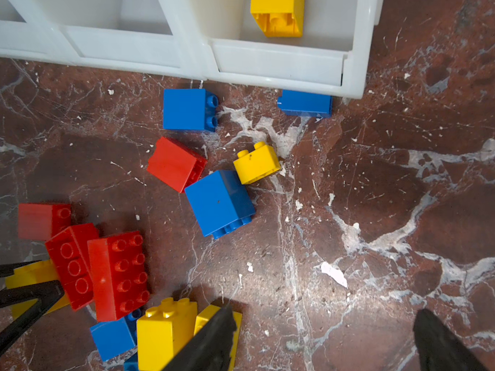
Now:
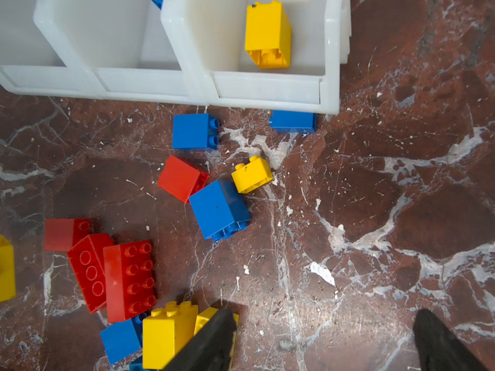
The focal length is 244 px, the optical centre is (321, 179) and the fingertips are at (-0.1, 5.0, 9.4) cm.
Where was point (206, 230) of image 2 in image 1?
[205, 226]
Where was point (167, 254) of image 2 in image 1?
[161, 247]
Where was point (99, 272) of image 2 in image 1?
[83, 268]
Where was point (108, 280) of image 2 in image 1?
[94, 277]
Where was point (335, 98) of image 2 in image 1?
[361, 79]
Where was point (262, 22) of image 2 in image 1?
out of view
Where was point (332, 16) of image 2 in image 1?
out of view
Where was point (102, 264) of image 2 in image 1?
[86, 259]
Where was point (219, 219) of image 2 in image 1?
[221, 216]
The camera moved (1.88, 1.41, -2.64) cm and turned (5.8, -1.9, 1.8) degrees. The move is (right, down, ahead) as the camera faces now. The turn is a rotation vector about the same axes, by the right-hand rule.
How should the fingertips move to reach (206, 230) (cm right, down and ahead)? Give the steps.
Same point in image 1: (205, 226)
Lens distortion: small
Without the rotation = (205, 226) rotated by (-5.8, 1.9, -1.8) degrees = (214, 255)
Shift in y = 255 - 230 = 25 px
Pixels from centre = 255 - 179 = 76 px
Depth = (focal length × move down - pixels from centre × move ahead) / shift = (244 × 1.41 - 76 × (-2.64)) / 25 = (344.04 - (-200.64)) / 25 = 544.68 / 25 = 21.8 cm
Right of the camera ≈ -10.2 cm
Down from the camera ≈ 4.2 cm
Offset = (right, down, depth) - fingertips = (-10.2, 4.2, 21.8) - (-0.1, 5.0, 9.4) = (-10.1, -0.8, 12.4) cm
If I closed now, would that point be between the fingertips? no
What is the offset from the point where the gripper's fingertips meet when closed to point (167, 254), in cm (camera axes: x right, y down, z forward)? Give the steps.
Same point in image 1: (161, 247)
Lens distortion: small
Without the rotation = (161, 247) rotated by (-5.8, 1.9, -1.8) degrees = (170, 278)
Shift in y = 278 - 254 = 24 px
Pixels from centre = 278 - 179 = 99 px
Depth = (focal length × move down - pixels from centre × move ahead) / shift = (244 × 1.41 - 99 × (-2.64)) / 24 = (344.04 - (-261.36)) / 24 = 605.4 / 24 = 25.2 cm
Right of the camera ≈ -15.9 cm
Down from the camera ≈ 7.2 cm
Offset = (right, down, depth) - fingertips = (-15.9, 7.2, 25.2) - (-0.1, 5.0, 9.4) = (-15.8, 2.2, 15.8) cm
If I closed now, would that point be between the fingertips? no
